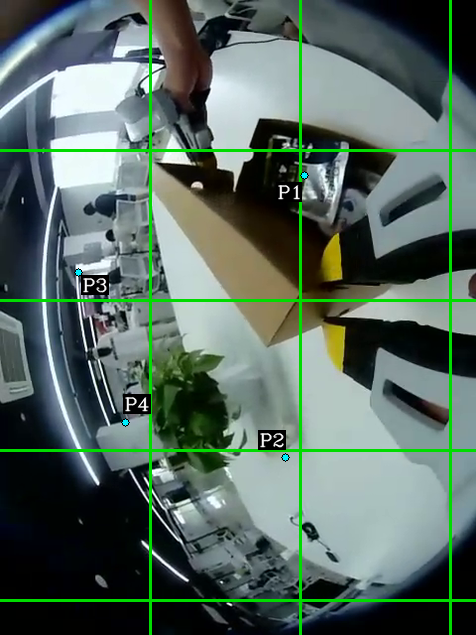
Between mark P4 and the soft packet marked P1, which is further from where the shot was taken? Mark P4
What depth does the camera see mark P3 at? 539.0 centimetres
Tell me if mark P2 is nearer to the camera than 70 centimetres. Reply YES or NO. YES
